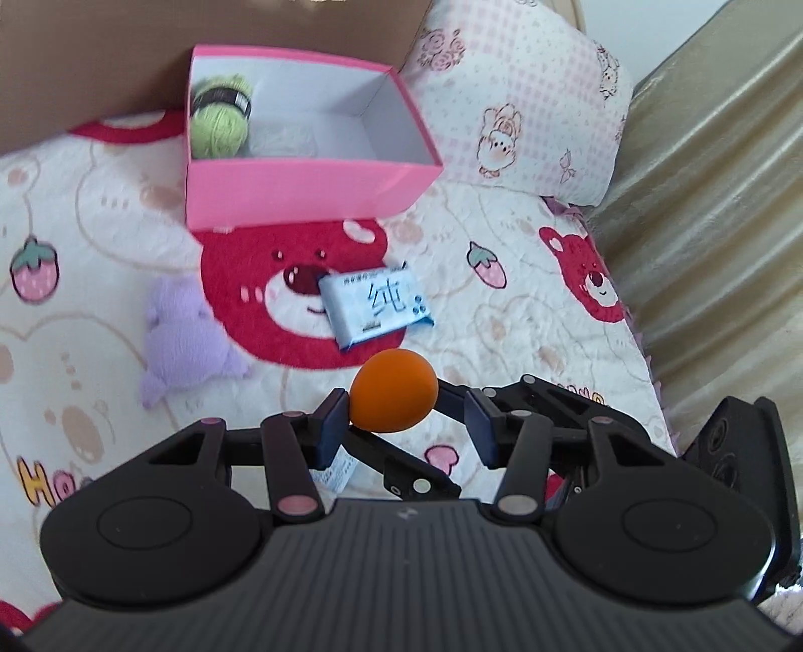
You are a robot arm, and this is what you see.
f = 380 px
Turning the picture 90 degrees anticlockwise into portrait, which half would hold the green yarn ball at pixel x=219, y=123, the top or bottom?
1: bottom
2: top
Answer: 1: bottom
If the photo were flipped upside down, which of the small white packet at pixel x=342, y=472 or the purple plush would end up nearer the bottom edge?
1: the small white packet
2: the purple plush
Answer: 2: the purple plush
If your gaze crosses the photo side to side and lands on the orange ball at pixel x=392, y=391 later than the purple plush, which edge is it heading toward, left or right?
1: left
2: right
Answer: 2: right
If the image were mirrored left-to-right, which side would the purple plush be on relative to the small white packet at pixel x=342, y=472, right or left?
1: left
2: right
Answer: 2: right
